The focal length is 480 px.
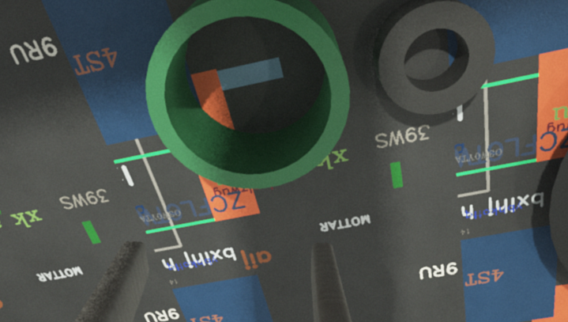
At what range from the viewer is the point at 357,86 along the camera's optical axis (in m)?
0.26

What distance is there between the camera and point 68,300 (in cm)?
34.1

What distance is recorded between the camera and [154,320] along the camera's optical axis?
35.0 cm

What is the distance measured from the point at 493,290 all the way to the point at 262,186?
0.20m

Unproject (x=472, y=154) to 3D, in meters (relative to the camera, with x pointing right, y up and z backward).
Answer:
(0.112, 0.004, -0.282)

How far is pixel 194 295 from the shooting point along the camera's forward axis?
1.108 feet

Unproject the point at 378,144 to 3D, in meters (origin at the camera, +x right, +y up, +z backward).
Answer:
(0.056, 0.010, -0.280)

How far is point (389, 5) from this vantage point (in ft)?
0.80

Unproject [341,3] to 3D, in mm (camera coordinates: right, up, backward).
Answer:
(29, 80, -243)

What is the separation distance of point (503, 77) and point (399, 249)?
0.413 ft

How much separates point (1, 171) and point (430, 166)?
26.1 centimetres

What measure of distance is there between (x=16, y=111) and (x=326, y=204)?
0.625 feet

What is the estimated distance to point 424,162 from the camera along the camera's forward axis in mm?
285

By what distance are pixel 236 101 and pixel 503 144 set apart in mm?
158

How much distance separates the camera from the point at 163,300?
34.0cm

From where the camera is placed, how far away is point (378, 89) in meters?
0.26

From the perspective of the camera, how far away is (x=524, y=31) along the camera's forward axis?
9.76 inches
